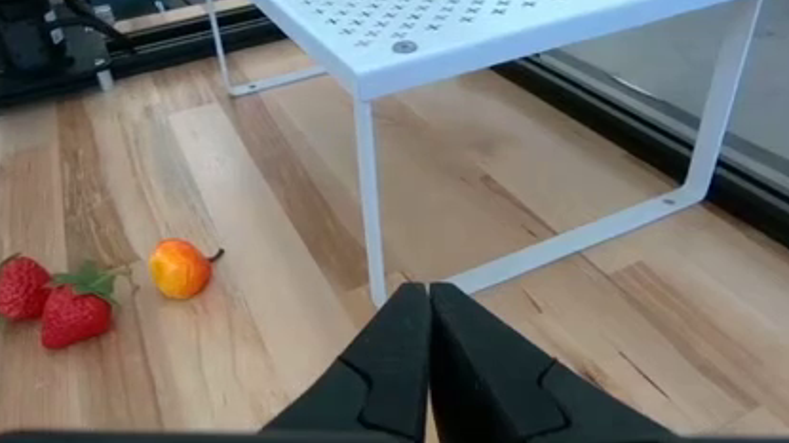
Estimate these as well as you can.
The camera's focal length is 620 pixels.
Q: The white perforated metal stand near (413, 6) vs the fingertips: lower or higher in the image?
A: The white perforated metal stand near (413, 6) is higher in the image.
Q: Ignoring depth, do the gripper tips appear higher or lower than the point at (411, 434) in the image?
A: The gripper tips are higher in the image.
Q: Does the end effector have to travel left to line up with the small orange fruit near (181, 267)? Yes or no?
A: yes
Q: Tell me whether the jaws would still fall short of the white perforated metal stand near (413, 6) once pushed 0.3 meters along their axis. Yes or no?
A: no
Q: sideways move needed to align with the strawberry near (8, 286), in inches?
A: For the strawberry near (8, 286): 8 inches left.
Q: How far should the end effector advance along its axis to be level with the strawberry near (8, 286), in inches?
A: About 7 inches.
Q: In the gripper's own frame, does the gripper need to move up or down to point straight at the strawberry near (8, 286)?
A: The gripper should go down.
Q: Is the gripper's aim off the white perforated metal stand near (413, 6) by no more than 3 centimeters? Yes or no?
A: no
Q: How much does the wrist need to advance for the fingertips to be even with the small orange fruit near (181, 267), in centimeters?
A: It's 20 centimeters.
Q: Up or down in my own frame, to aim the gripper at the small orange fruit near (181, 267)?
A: Move the gripper down.
